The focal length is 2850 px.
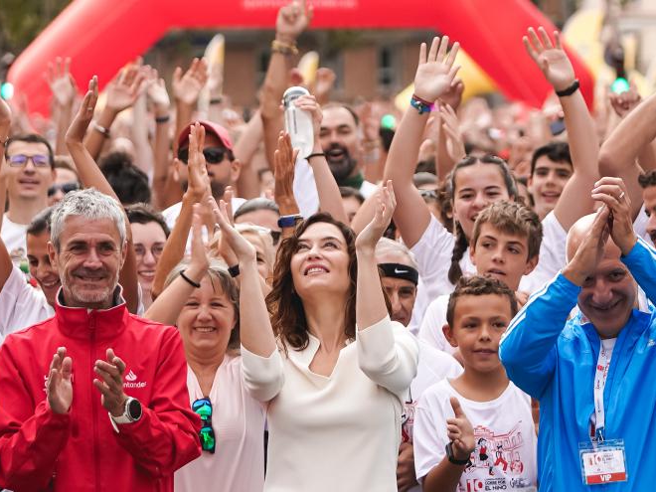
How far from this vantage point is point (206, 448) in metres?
10.5

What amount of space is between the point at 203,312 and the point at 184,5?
16.6 meters

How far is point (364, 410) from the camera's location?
9.69m

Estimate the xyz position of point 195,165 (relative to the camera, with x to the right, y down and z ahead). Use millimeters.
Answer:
(-561, -340, 12032)

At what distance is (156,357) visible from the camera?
9.52m

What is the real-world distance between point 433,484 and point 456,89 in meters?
6.33

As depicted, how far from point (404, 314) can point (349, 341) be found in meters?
2.33

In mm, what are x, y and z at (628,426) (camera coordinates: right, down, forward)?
(982, 591, 9296)

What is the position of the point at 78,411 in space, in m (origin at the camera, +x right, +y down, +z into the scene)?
(-0.82, 0.54, 9.28)

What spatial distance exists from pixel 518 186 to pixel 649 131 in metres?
4.13

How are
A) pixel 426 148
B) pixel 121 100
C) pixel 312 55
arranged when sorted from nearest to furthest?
pixel 121 100 < pixel 426 148 < pixel 312 55

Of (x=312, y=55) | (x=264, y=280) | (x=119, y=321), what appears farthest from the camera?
(x=312, y=55)

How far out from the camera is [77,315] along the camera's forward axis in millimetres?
9384

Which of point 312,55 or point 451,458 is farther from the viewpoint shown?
point 312,55

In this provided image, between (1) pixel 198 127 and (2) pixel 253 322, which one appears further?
(1) pixel 198 127

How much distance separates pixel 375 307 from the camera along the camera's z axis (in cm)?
961

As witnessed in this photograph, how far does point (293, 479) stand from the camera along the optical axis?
9.60 metres

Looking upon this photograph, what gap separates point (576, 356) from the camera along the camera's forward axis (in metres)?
9.68

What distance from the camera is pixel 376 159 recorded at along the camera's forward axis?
21484 millimetres

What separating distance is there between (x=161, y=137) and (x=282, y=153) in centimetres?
509

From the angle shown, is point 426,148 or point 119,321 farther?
point 426,148

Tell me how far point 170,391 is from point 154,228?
3.90 meters

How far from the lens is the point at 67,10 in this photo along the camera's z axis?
2827 centimetres
